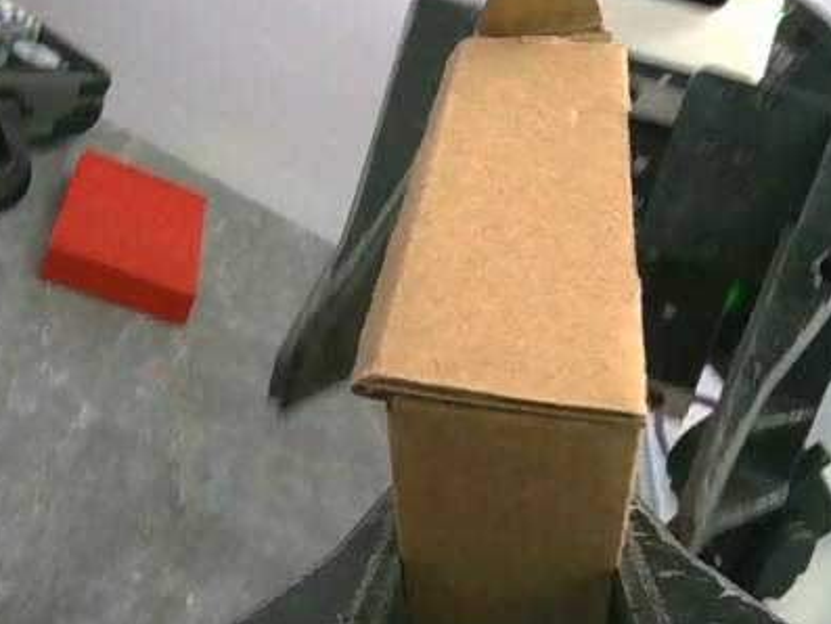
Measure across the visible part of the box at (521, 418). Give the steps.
Real size ≈ 2.4 cm
Opposite edges: (390, 425), (643, 412)
Apparent size = √((643 - 390)² + (425 - 412)²) = 253 px
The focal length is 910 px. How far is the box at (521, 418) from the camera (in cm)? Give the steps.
Distance from the camera = focal length · real size / apparent size = 910 · 2.4 / 253 = 8.6 cm
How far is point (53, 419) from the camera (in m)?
0.419
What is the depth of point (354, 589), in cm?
9.5
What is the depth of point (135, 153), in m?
0.664
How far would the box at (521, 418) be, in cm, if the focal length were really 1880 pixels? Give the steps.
Distance from the camera = focal length · real size / apparent size = 1880 · 2.4 / 253 = 17.8 cm
